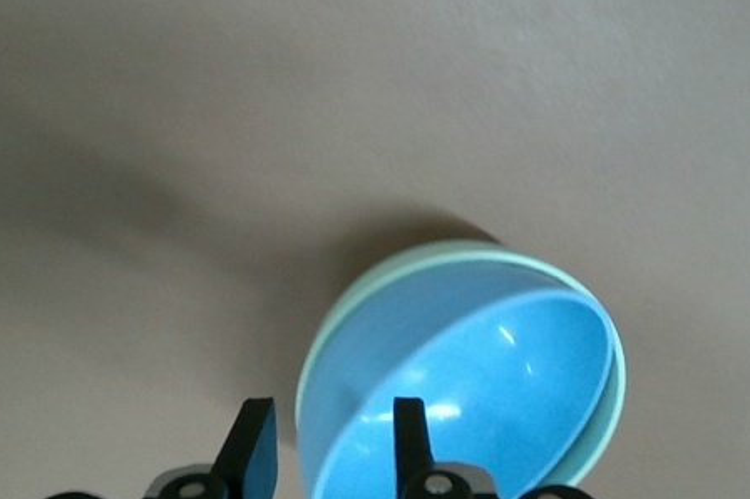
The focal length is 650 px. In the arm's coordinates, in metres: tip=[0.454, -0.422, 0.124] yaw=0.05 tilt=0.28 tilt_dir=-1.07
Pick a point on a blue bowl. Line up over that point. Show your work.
Blue bowl: pixel (494, 362)
Spot straight below the gripper: (313, 233)
Gap right in the image ~ 0.073 m
Gap up in the image ~ -0.050 m
Image right, in the arm's axes = (cos(yaw), sin(yaw)) = (cos(0.05), sin(0.05)) = (0.999, 0.050)
Image up, in the arm's axes = (-sin(yaw), cos(yaw)) = (-0.050, 0.999)
Move = gap right * image right + gap up * image up = 0.073 * (0.999, 0.050) + (-0.050) * (-0.050, 0.999) = (0.075, -0.046) m
Target = tip + move = (0.454, -0.422) + (0.075, -0.046) = (0.529, -0.468) m
Length of the move = sqrt(0.075**2 + (-0.046)**2) = 0.088 m
Lined up already (within 0.02 m)? 0.088 >= 0.02, so no
